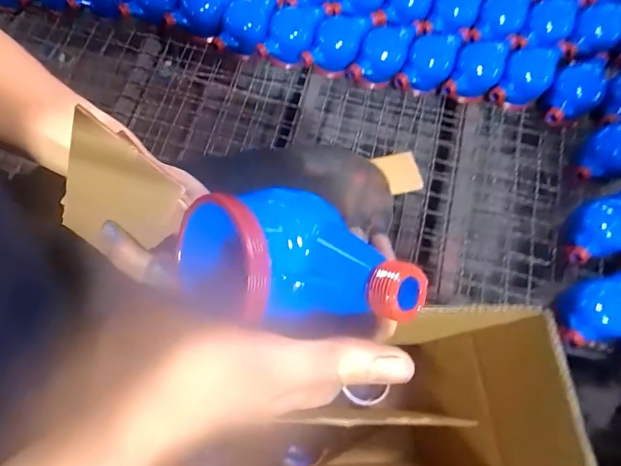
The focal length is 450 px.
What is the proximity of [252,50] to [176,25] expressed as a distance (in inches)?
5.80

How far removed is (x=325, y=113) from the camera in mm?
862

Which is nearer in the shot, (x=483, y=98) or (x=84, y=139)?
(x=84, y=139)

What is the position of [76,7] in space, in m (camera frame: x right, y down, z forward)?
(-0.429, -0.411, 0.778)

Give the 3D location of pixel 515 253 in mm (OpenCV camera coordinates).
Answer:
(317, 34, 759)

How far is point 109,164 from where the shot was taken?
253mm

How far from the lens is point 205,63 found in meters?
0.830

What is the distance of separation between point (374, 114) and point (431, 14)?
7.60 inches

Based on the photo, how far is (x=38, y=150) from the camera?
13.08 inches

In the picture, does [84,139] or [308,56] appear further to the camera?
[308,56]

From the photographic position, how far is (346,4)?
840 millimetres

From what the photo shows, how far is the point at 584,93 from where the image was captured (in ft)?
2.583

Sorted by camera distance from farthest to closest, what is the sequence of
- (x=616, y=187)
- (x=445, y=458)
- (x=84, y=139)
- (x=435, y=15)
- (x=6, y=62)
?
(x=435, y=15) > (x=616, y=187) > (x=445, y=458) > (x=6, y=62) > (x=84, y=139)

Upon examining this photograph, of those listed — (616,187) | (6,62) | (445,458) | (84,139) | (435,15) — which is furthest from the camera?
(435,15)

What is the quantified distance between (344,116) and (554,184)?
36.9 cm

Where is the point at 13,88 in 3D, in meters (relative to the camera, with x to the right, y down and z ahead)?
(-0.229, -0.111, 0.320)

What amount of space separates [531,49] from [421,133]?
222 millimetres

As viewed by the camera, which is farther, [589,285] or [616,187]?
[616,187]

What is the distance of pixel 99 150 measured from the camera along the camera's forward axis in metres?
0.247

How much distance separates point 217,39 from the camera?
78.8cm

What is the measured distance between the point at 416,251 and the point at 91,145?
60.6 centimetres

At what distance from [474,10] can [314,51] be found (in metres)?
0.290

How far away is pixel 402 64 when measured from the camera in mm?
813
